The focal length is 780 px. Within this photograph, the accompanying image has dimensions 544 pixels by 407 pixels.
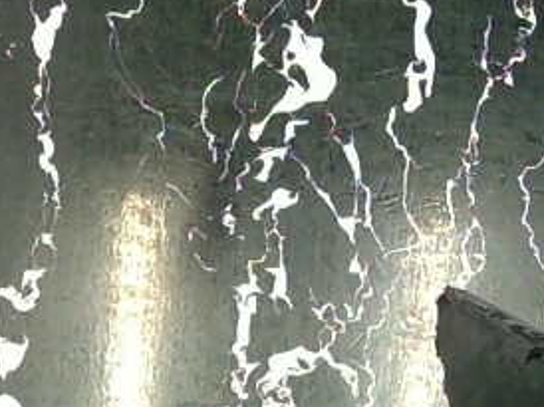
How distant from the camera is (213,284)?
0.372m

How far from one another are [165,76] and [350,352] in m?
0.159

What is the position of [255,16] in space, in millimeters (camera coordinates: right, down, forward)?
(-8, -88, 367)

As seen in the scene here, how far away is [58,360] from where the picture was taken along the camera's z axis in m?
0.372

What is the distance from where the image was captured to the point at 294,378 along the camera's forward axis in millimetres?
375

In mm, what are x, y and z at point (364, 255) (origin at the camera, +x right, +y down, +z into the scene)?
(43, 25, 373)

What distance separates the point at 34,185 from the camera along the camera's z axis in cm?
36.8

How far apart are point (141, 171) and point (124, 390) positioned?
0.350ft

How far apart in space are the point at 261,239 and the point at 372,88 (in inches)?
3.49

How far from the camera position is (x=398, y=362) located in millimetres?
376

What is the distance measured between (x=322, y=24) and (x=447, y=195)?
0.328 ft

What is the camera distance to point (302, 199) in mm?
371

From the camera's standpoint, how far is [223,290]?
37.2 cm

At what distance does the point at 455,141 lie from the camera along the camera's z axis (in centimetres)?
37.2

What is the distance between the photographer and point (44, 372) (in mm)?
372

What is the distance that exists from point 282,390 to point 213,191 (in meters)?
0.101

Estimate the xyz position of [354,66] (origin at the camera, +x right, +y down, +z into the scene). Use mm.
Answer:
(38, -65, 369)

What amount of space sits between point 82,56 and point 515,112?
207 mm
